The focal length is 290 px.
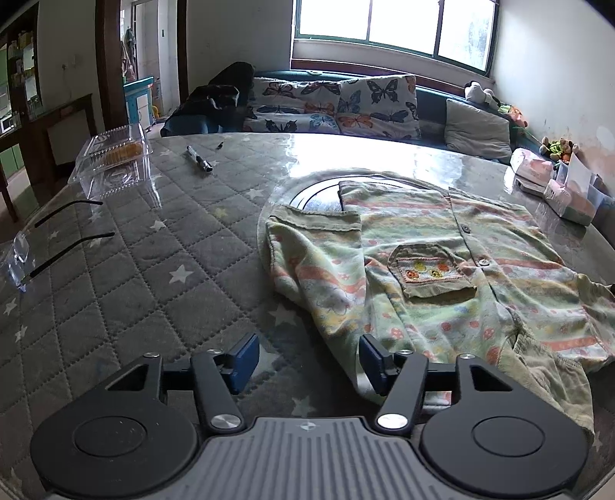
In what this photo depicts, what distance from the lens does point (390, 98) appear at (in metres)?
1.612

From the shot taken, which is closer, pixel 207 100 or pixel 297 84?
pixel 207 100

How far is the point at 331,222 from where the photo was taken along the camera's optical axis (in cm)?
31.9

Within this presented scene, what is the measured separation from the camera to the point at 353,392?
0.582ft

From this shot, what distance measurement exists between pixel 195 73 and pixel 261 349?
222.9 cm

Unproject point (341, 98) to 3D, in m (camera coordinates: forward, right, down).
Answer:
(1.617, 0.207, -1.124)

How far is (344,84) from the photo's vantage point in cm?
157.8

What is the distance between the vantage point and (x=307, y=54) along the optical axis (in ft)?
6.656

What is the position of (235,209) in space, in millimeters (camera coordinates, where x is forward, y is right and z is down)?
(331, -90, -74)

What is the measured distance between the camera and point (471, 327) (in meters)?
0.201

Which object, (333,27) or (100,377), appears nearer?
(100,377)

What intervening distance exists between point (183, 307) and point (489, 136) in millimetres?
2288

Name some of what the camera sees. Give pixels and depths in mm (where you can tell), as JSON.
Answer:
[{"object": "quilted star-patterned table cover", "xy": [154, 277], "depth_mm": 240}, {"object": "clear plastic food box", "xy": [115, 162]}, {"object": "pen", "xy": [199, 159], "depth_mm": 424}]

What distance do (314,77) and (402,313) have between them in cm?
194.4

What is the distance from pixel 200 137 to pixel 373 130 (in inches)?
56.27

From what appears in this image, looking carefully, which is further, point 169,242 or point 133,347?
point 169,242

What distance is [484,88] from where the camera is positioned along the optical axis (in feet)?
6.881

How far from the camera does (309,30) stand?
1.957m
